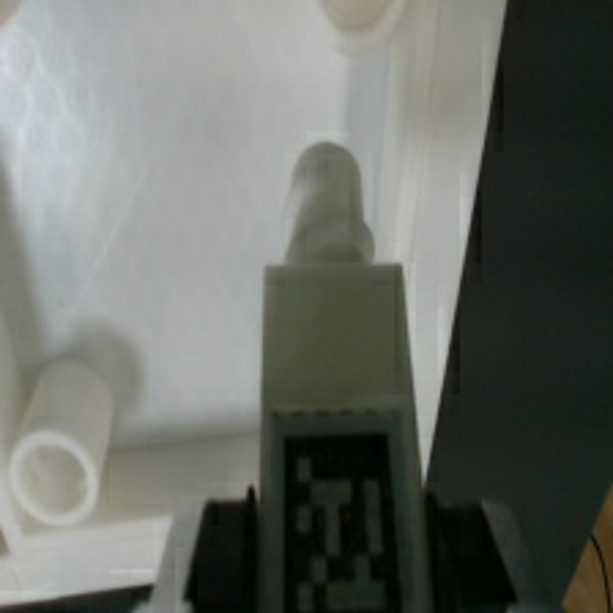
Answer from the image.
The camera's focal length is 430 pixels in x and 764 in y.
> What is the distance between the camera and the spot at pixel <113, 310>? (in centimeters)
17.8
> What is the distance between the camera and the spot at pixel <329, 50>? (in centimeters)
15.4
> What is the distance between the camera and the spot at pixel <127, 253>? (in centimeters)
17.1
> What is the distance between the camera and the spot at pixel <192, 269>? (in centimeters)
17.7
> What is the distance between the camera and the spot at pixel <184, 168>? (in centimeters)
16.3
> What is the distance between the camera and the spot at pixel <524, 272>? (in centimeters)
20.5
